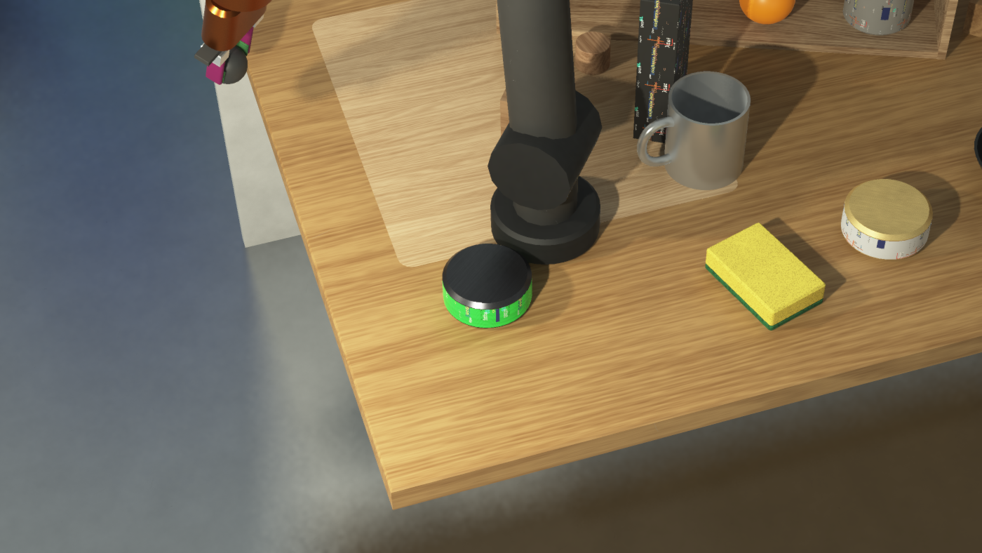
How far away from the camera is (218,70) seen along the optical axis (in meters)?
1.71

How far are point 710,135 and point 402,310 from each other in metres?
0.35

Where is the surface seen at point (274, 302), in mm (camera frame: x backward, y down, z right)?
(-2526, 37, -314)

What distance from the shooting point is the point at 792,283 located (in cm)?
164.1

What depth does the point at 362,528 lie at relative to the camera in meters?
2.25

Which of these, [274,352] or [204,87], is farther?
[204,87]

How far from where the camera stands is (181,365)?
2448 mm

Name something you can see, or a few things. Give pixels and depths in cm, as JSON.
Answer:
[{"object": "mug", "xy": [698, 142], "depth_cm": 172.0}, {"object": "sponge", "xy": [764, 276], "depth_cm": 164.7}]

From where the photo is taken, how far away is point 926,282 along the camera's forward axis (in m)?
1.67

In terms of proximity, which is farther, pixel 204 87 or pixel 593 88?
pixel 204 87

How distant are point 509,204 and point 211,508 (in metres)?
0.78

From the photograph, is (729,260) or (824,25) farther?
(824,25)

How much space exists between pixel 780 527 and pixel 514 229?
75.3 centimetres

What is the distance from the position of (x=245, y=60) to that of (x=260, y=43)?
205mm

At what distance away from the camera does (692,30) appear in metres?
1.92

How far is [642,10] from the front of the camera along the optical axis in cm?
169.5

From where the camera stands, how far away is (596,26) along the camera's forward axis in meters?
1.93

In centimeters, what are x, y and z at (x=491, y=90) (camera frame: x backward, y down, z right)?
(-187.7, -20.1, 0.0)
